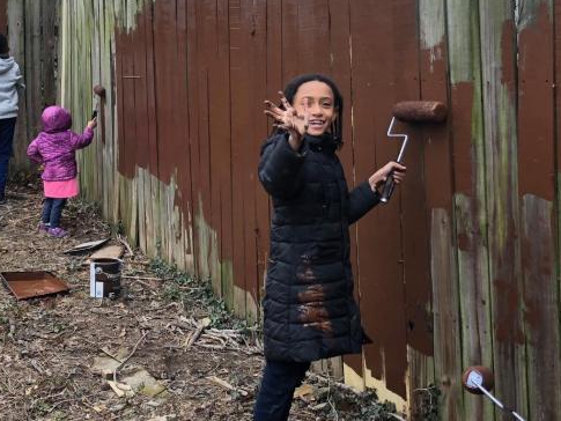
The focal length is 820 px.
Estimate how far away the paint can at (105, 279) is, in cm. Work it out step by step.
Endpoints: (105, 258), (105, 299)
Real size ≈ 28.0 cm
Size in the image = 299 - 258 = 41 px
Depth = focal length × real size / size in the image = 820 × 28.0 / 41 = 560.0 cm
